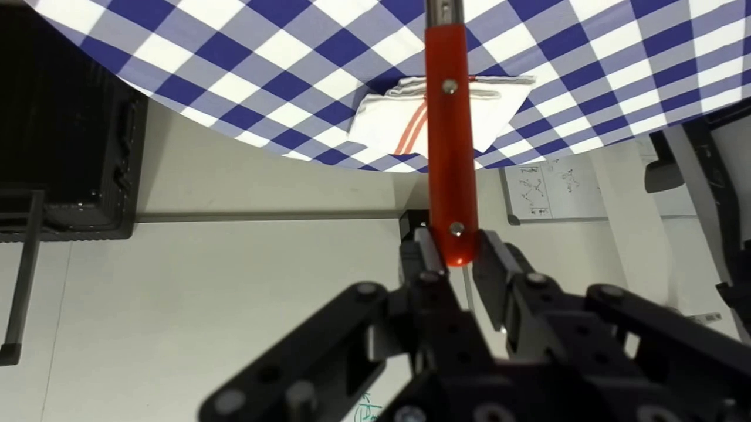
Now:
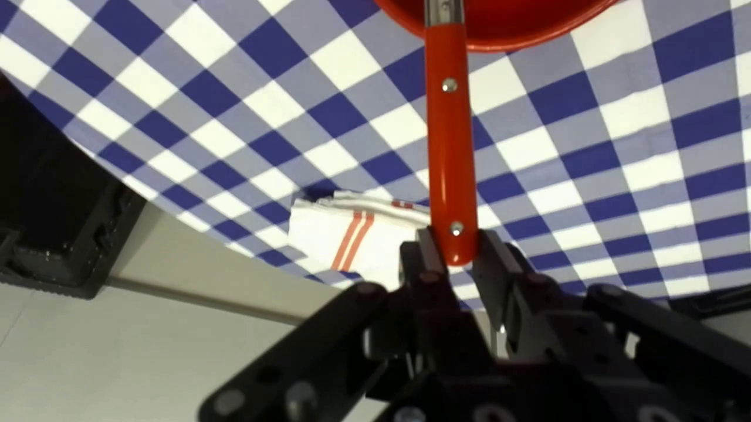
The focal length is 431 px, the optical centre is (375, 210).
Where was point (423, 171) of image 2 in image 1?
[490, 42]
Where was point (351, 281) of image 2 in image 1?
[404, 164]
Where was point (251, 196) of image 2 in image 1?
[313, 102]
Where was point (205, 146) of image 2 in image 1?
[269, 61]
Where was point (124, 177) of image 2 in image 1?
[182, 110]
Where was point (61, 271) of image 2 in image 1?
[97, 218]
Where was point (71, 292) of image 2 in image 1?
[109, 236]
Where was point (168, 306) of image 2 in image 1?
[204, 227]
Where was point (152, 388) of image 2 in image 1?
[218, 300]
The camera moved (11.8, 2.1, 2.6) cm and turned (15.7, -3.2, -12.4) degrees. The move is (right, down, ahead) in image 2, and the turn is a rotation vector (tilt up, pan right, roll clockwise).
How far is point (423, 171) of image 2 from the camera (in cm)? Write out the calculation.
In image 1: (490, 42)
Lens distortion: small
Without the rotation = (490, 42) rotated by (-15.7, 3.2, 12.4) degrees = (529, 195)
Parallax in x = 529 - 423 = 106 px
Pixels from centre = 529 - 375 = 154 px
Depth = (focal length × move right - pixels from centre × move ahead) / parallax = (431 × 11.8 - 154 × 2.6) / 106 = (5085.8 - 400.4) / 106 = 4685.4 / 106 = 44.2 cm
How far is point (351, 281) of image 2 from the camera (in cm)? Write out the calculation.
In image 1: (404, 164)
Lens distortion: small
Without the rotation = (404, 164) rotated by (-15.7, 3.2, 12.4) degrees = (425, 292)
Parallax in x = 425 - 351 = 74 px
Pixels from centre = 425 - 375 = 50 px
Depth = (focal length × move right - pixels from centre × move ahead) / parallax = (431 × 11.8 - 50 × 2.6) / 74 = (5085.8 - 130) / 74 = 4955.8 / 74 = 67.0 cm
